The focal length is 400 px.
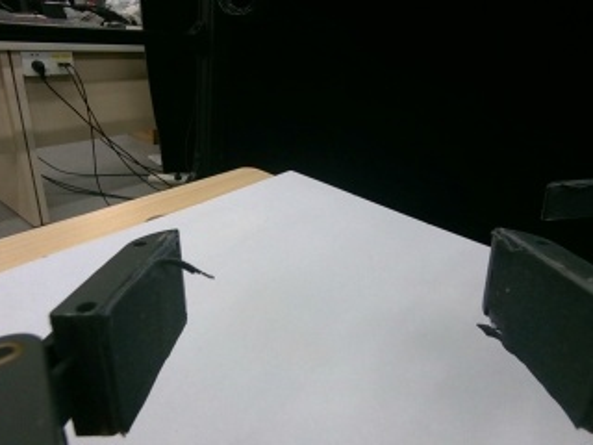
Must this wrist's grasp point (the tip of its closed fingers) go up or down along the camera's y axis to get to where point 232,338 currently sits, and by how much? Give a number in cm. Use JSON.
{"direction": "down", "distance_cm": 8.9}

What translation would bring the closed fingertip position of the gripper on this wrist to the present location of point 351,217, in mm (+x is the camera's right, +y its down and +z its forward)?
(65, -14, 452)

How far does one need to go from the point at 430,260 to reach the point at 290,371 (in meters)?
0.252

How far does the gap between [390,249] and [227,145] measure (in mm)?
1164

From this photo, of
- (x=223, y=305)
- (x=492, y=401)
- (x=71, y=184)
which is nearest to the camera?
(x=492, y=401)

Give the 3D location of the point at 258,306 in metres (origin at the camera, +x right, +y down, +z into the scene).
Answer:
(-0.035, 0.079, 0.376)

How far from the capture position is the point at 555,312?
0.070 m

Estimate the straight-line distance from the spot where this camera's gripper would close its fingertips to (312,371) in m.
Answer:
0.229

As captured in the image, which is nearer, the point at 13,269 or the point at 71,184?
the point at 13,269

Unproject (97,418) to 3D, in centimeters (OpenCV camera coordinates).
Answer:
(-3.2, 3.2, 6.5)

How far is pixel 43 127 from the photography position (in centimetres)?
156.0

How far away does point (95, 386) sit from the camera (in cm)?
6.2

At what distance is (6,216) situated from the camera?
176.2cm

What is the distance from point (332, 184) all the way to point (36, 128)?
1161 mm

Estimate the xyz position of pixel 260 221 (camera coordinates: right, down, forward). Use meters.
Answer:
(-0.046, -0.001, 0.523)

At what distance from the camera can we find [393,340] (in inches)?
14.00

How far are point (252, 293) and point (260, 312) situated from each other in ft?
0.090

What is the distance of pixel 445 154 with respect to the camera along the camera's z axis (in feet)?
3.537

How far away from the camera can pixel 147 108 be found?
1.838 m

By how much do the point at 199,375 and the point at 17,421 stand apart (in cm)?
27.3

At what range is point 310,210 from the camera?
0.570 meters

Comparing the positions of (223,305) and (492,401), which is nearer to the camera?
(492,401)

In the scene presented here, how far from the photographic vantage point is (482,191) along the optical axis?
1047 mm

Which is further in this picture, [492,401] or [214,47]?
[214,47]

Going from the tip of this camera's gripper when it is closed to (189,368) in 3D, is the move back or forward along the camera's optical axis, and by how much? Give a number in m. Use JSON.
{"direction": "forward", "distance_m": 0.191}

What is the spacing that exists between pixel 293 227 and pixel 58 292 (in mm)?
270

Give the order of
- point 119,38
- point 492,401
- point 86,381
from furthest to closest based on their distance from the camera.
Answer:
point 119,38 → point 492,401 → point 86,381
